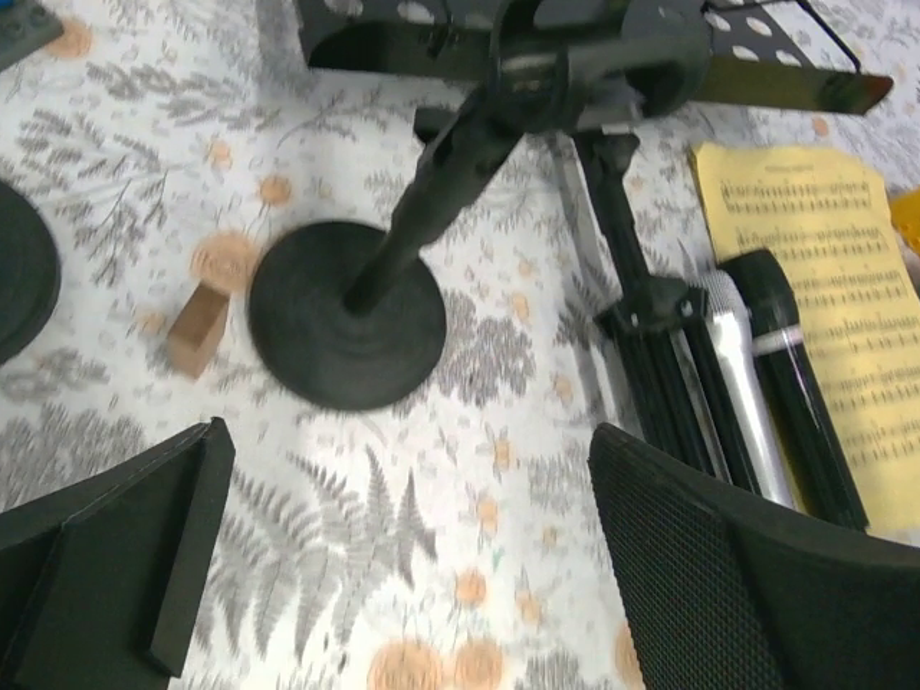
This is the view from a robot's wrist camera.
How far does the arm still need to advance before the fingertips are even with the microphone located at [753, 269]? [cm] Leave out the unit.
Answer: 23.1
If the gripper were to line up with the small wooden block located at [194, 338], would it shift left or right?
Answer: left
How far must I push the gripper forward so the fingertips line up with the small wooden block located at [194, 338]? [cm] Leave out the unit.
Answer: 9.3
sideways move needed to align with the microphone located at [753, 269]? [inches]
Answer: right: 9.2
